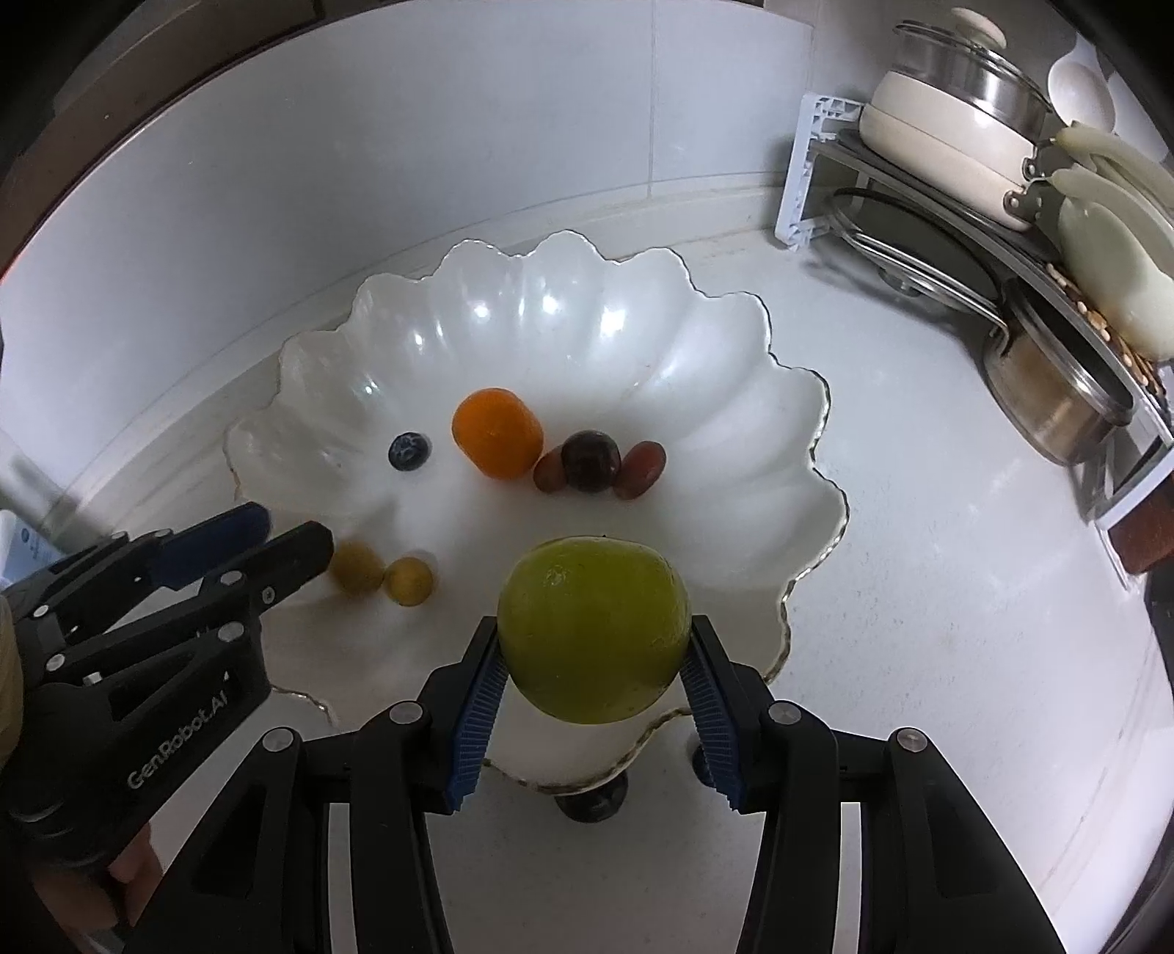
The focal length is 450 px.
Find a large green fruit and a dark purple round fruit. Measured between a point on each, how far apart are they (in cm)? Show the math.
Large green fruit: at (593, 614), depth: about 9.1 cm
Dark purple round fruit: at (588, 452), depth: about 20.0 cm
Offset across the image: about 4.6 cm
Depth offset = 20.0 - 9.1 = 10.9 cm
Total distance = sqrt(offset across the image^2 + depth offset^2) = sqrt(4.6^2 + 10.9^2) = 11.8 cm
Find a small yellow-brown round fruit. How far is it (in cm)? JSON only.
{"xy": [409, 581], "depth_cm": 18.5}
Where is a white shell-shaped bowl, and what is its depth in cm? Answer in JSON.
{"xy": [621, 349], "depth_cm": 25.4}
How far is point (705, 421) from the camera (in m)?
0.226
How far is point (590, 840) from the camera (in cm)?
15.0
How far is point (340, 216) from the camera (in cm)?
21.6
